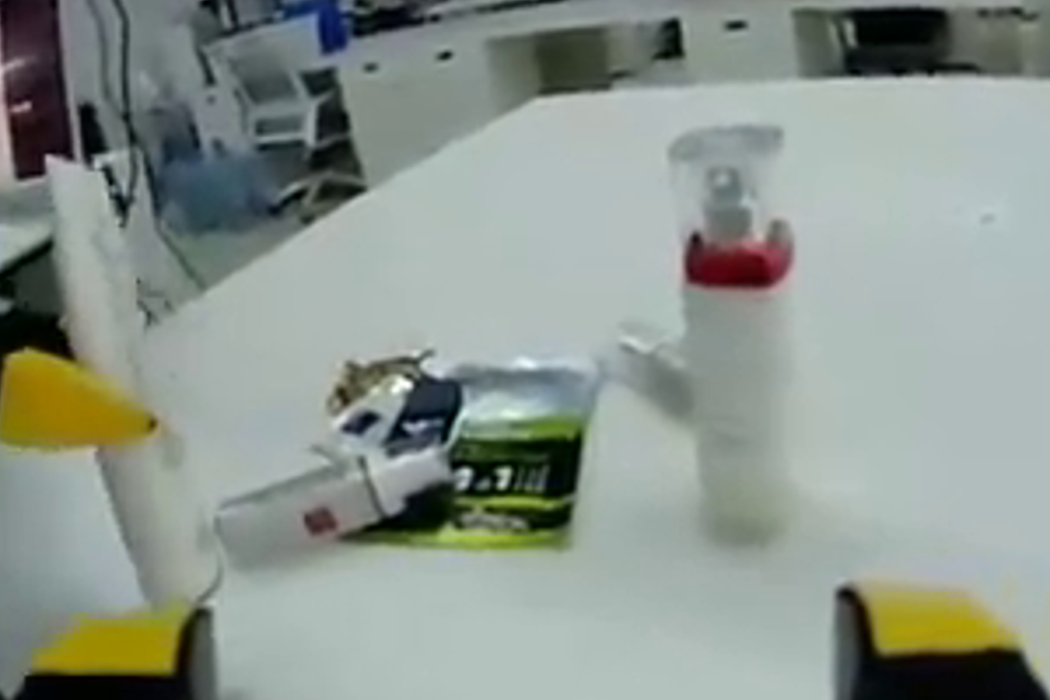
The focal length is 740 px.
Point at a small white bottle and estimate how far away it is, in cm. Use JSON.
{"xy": [733, 239], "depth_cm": 24.5}
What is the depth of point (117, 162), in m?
1.92
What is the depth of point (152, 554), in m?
0.21
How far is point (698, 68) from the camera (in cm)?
235.0
